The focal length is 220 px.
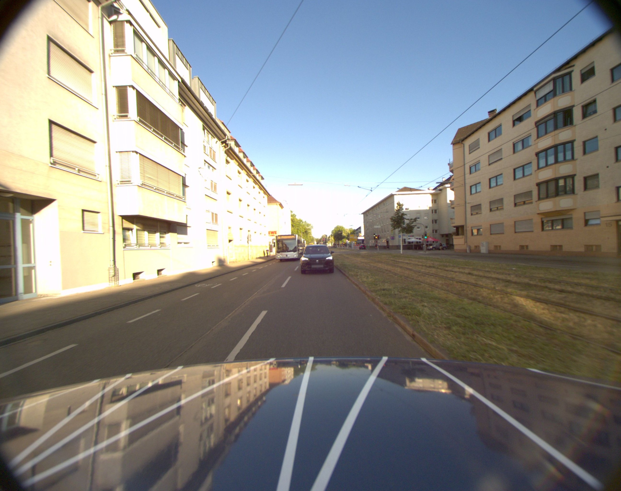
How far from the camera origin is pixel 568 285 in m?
7.94

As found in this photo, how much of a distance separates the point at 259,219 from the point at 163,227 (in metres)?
21.9

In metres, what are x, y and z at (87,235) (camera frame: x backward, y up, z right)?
(-8.04, 0.45, -8.26)

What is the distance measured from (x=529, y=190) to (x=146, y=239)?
31.8 metres

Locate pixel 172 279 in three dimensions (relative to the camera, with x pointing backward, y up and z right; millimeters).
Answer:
(-11634, -1684, -7448)

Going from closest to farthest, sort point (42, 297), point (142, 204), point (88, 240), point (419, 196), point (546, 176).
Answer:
point (42, 297) < point (88, 240) < point (142, 204) < point (546, 176) < point (419, 196)

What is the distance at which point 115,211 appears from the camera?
9.15m

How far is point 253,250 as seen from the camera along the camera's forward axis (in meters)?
29.9

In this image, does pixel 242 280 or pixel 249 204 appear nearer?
pixel 242 280

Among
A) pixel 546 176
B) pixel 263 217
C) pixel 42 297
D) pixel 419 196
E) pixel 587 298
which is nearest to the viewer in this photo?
pixel 587 298

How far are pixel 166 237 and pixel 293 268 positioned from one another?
8.52 meters

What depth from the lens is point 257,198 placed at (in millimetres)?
32913

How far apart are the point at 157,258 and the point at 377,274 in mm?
12027

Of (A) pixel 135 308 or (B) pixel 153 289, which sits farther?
(B) pixel 153 289

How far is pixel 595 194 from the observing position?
16278 millimetres

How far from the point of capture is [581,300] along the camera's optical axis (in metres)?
5.96

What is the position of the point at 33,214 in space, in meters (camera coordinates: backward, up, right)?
(-7.03, 1.07, -8.97)

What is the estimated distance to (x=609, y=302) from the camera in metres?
5.84

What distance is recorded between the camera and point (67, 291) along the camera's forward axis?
7321mm

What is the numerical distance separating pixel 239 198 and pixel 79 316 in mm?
20761

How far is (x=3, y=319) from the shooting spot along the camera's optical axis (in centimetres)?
524

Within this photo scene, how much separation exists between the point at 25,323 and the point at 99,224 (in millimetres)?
4614
